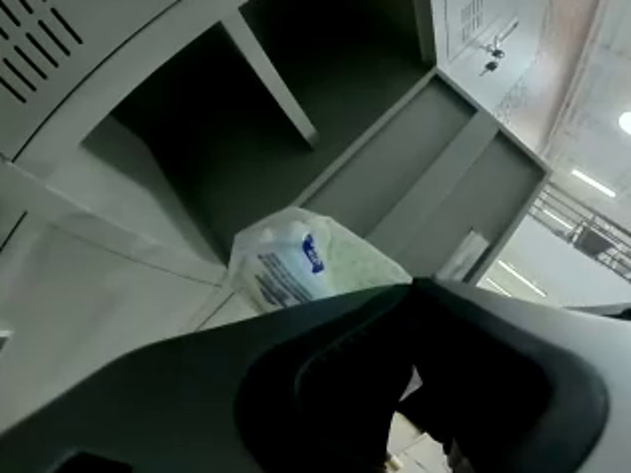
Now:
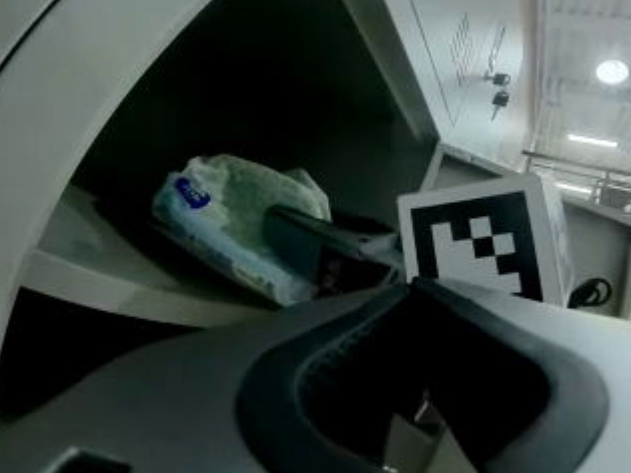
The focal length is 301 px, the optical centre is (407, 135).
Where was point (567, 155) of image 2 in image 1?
[567, 187]
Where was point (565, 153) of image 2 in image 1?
[565, 185]
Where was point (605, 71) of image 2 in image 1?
[629, 121]
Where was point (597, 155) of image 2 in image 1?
[594, 198]
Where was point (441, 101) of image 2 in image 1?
[445, 44]
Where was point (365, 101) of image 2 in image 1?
[399, 27]
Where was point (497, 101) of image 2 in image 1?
[489, 66]
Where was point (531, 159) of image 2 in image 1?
hidden
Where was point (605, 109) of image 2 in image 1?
[617, 158]
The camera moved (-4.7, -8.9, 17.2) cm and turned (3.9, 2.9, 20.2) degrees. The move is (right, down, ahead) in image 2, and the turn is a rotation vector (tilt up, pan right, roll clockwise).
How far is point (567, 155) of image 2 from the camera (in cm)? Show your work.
In image 1: (567, 187)
Lens distortion: too large to triangulate
Estimated depth ≈ 525.9 cm
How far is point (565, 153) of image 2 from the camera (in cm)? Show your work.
In image 1: (565, 185)
Lens distortion: too large to triangulate
Estimated depth ≈ 528.5 cm
